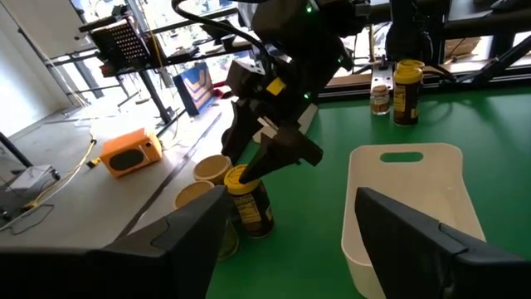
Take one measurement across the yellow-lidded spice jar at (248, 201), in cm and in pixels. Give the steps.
Physical span ≈ 4.6 cm
Edge pixels: (236, 207), (266, 194)
Span in the image = sqrt((266 - 236)^2 + (207 - 194)^2) = 33 px
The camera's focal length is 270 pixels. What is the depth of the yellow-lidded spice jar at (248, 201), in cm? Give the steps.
Depth = focal length * physical span / span in the image = 270 * 4.6 / 33 = 37.6 cm
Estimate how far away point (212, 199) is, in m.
0.088
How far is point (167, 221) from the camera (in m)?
0.072
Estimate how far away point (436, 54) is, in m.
0.877
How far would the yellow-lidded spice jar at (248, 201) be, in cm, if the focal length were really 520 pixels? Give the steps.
Depth = focal length * physical span / span in the image = 520 * 4.6 / 33 = 72.5 cm
